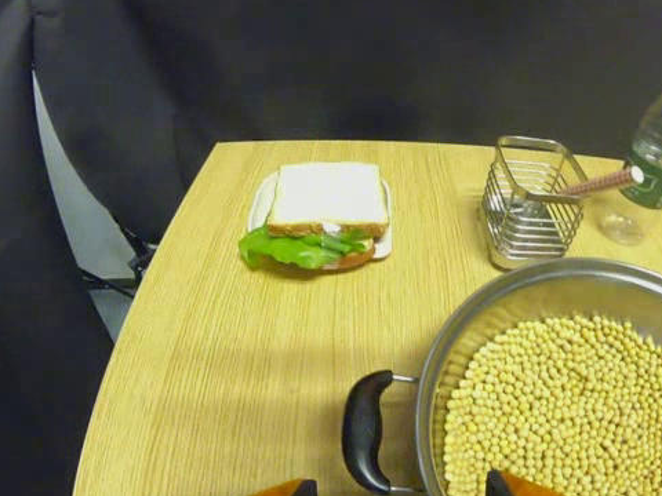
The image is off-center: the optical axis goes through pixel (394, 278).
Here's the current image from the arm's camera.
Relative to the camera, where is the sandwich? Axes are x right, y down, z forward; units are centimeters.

(-5.7, -5.1, 35.1)

